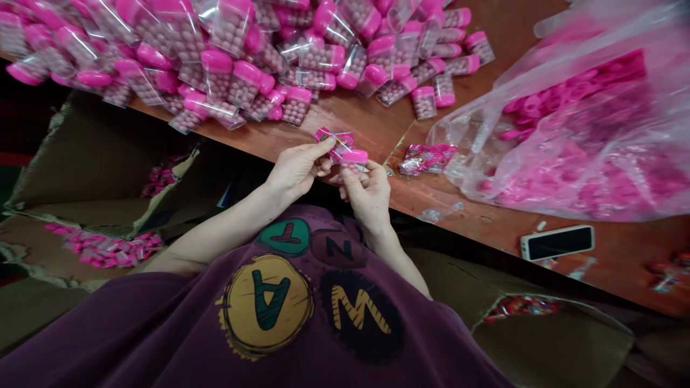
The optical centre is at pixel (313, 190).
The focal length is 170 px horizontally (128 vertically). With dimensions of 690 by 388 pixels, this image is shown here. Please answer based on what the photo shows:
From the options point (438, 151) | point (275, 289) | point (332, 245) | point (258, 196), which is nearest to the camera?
point (275, 289)

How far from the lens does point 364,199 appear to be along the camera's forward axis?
24.2 centimetres

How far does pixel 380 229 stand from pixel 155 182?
0.82 meters

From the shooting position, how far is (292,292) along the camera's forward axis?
16.4 cm

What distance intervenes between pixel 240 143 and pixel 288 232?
23.3 centimetres

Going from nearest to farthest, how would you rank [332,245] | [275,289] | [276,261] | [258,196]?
1. [275,289]
2. [276,261]
3. [258,196]
4. [332,245]

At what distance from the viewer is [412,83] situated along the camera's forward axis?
1.013 feet

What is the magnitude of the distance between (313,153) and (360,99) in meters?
0.20

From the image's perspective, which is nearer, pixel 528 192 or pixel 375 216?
pixel 375 216

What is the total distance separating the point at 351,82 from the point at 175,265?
0.45 m

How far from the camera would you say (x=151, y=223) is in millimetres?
414

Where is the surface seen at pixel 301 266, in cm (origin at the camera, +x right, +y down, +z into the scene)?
(-1.4, 11.9, 20.1)

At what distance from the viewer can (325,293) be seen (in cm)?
17.2

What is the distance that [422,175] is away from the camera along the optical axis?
1.154 feet

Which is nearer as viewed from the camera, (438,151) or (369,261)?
(369,261)

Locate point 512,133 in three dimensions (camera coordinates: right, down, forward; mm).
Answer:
(398, -153, 340)

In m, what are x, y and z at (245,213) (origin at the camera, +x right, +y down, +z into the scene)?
(-0.095, 0.041, 0.238)

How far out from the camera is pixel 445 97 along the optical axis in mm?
323

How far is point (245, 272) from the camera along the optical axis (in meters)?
0.16

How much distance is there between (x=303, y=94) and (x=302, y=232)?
0.977 ft

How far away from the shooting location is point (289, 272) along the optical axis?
187 millimetres

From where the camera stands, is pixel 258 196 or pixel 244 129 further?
pixel 244 129

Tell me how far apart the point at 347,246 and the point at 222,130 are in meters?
0.34
